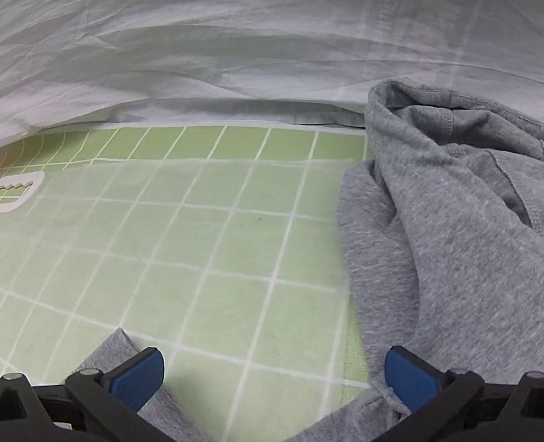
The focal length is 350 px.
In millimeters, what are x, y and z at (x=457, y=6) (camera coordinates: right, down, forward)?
(130, -159, 193)

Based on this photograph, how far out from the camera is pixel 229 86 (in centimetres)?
28.6

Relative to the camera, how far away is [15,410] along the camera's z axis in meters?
0.069

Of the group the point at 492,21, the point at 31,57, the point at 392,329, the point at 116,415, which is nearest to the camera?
the point at 116,415

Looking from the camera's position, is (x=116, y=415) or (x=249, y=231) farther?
(x=249, y=231)

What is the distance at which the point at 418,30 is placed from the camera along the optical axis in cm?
21.9

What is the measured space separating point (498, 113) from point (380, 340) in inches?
7.73

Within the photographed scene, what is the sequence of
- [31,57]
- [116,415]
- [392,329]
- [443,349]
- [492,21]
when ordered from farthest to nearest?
[31,57] → [492,21] → [392,329] → [443,349] → [116,415]

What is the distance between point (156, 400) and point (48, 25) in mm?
336

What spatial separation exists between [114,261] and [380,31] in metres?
0.247

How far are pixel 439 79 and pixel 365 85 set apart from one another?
5.8cm

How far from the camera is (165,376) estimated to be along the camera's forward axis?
0.503 feet

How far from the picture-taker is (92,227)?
0.759 ft

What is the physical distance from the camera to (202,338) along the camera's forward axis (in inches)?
6.53

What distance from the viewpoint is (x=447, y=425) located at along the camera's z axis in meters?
0.063

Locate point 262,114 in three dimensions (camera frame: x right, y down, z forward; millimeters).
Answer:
(-8, -90, 287)

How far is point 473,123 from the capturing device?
21.8 centimetres

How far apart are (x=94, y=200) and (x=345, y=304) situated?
202mm

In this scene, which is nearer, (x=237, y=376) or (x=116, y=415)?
(x=116, y=415)

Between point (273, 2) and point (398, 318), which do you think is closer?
point (398, 318)

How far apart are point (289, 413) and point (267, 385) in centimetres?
1.7

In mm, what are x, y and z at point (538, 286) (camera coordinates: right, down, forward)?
(112, 23, 115)

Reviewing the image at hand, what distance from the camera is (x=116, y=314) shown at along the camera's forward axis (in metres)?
0.180
